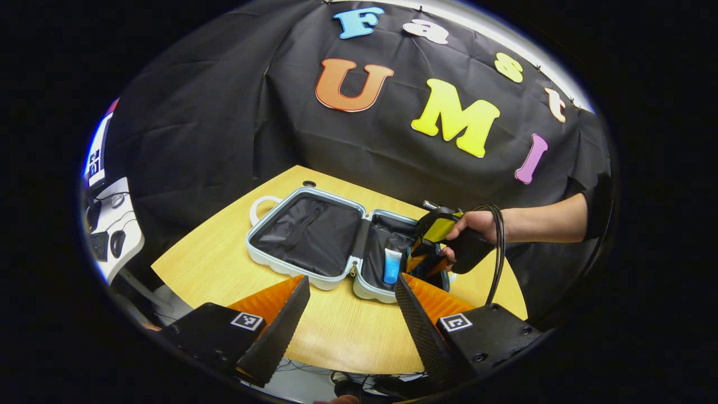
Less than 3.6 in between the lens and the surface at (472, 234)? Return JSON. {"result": false}
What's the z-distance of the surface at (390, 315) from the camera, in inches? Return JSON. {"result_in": 11.5}
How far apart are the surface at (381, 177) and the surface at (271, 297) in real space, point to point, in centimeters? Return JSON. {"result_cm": 71.0}
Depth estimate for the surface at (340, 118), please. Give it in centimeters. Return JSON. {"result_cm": 65.7}
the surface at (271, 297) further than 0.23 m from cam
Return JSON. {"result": false}
